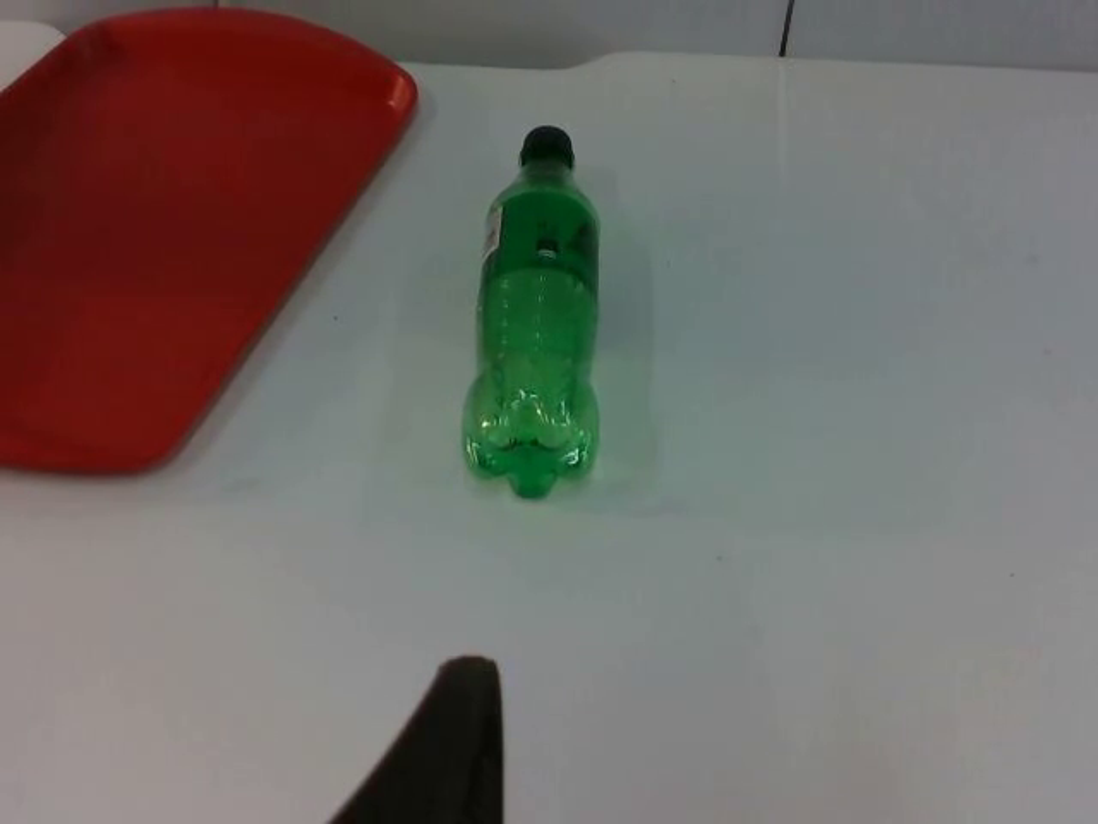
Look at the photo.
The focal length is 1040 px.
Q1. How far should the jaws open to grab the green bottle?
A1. 56 mm

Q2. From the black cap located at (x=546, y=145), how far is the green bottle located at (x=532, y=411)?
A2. 213 mm

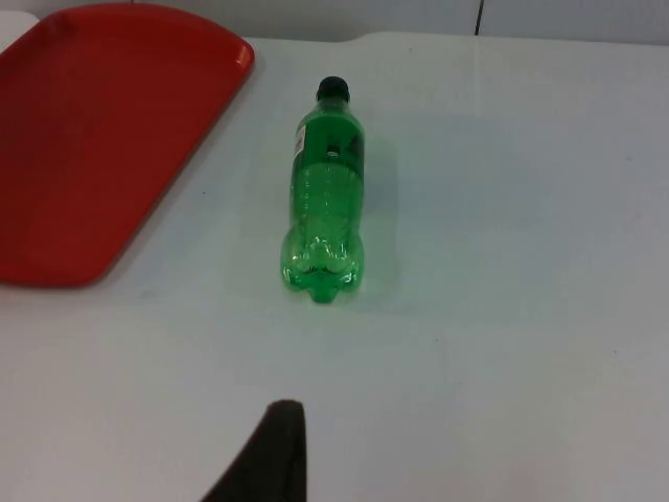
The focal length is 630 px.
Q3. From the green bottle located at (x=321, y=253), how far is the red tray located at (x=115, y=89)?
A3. 343 mm

